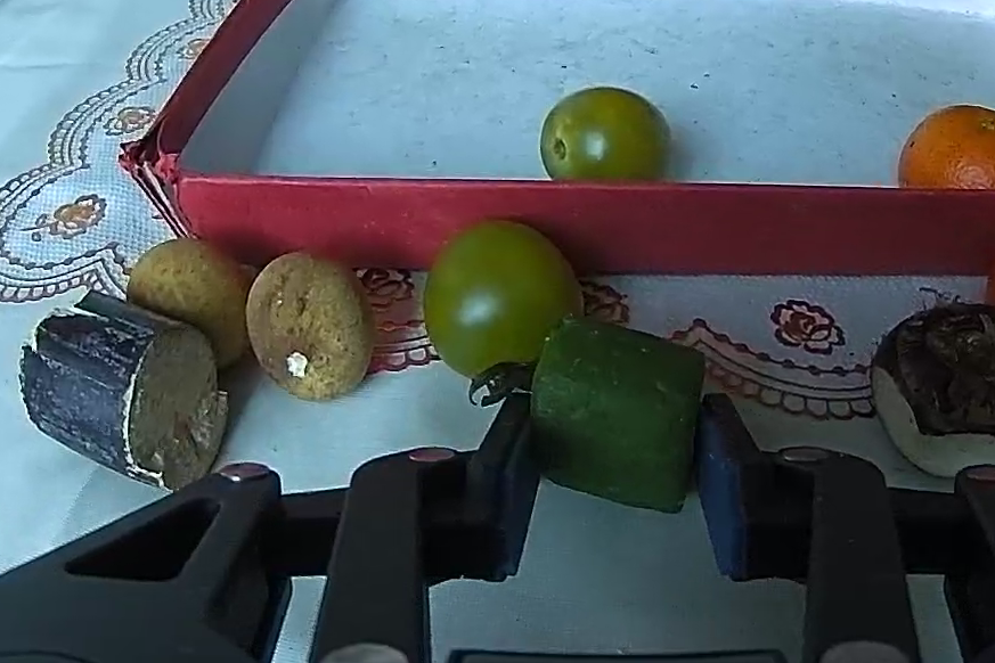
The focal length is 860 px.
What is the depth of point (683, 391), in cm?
14.2
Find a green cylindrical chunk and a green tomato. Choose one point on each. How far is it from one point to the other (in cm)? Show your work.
Green cylindrical chunk: pixel (621, 416), depth: about 13.9 cm
Green tomato: pixel (502, 299), depth: about 16.9 cm
Offset in the image plane: about 2.9 cm
Depth offset = 16.9 - 13.9 = 3.0 cm
Total distance = sqrt(offset in the image plane^2 + depth offset^2) = sqrt(2.9^2 + 3.0^2) = 4.2 cm
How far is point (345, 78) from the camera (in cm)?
28.1
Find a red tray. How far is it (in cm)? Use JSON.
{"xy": [741, 230], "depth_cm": 20.2}
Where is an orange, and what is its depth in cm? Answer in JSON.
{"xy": [971, 148], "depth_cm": 21.6}
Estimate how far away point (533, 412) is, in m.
0.14
